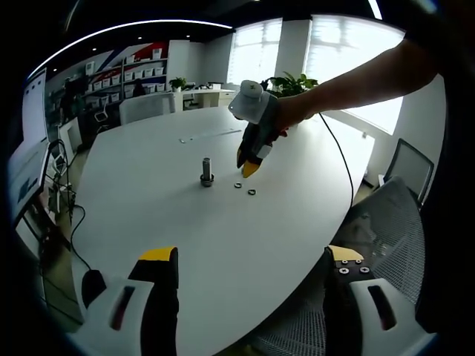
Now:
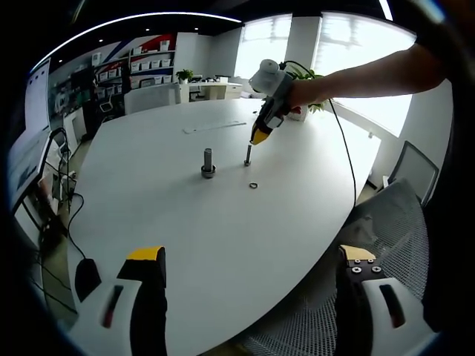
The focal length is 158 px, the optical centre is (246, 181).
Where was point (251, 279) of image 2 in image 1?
[255, 283]
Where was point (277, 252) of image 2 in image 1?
[278, 255]
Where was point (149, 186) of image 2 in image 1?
[149, 196]
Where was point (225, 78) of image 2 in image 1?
[218, 85]
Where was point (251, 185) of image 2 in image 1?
[249, 192]
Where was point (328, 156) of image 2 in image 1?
[323, 158]
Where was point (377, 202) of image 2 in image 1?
[373, 201]
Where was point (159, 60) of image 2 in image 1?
[152, 68]
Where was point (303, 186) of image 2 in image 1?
[300, 190]
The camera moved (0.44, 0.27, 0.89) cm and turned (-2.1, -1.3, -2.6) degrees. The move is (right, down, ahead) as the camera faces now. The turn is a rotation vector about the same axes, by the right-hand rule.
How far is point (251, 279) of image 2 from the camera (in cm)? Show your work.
In image 1: (255, 283)
Lens distortion: too large to triangulate
Depth by eye ≈ 19.8 cm
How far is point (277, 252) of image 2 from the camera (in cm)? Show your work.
In image 1: (278, 255)
Lens distortion: too large to triangulate
Depth by eye ≈ 23.9 cm
